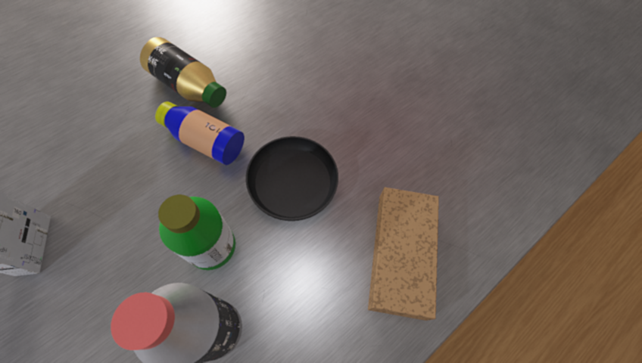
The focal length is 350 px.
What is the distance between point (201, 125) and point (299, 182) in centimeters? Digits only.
13.2
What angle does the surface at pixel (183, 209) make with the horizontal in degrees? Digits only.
0
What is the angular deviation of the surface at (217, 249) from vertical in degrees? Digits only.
0
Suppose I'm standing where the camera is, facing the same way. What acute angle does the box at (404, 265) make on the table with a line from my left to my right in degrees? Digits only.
81
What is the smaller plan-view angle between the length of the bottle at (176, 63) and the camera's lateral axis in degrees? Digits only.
37
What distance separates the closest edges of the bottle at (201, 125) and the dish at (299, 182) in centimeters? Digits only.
2.4
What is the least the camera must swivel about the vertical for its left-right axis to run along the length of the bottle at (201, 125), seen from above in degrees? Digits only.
28
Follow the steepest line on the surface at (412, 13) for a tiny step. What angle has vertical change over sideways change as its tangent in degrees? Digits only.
0
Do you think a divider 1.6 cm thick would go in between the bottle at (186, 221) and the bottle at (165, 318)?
Yes
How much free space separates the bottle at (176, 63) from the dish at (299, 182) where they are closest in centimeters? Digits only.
8.8
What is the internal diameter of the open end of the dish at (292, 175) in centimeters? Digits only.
10.5
